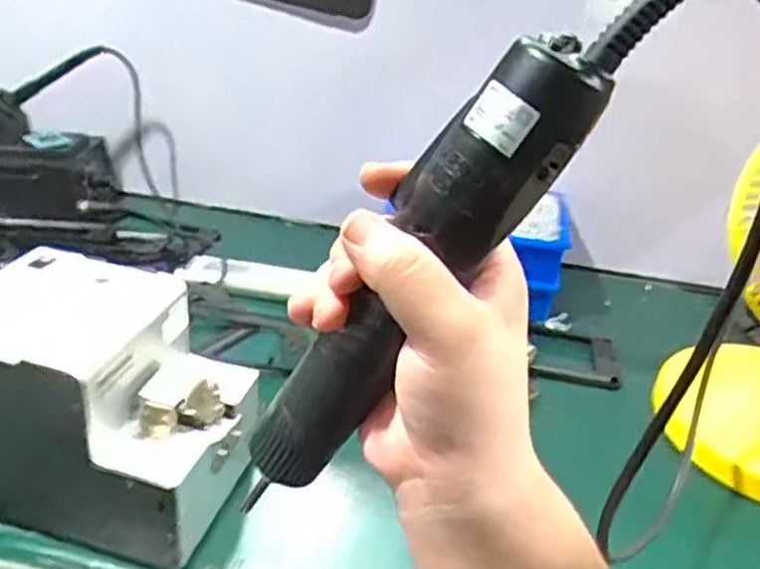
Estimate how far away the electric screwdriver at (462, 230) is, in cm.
26.9
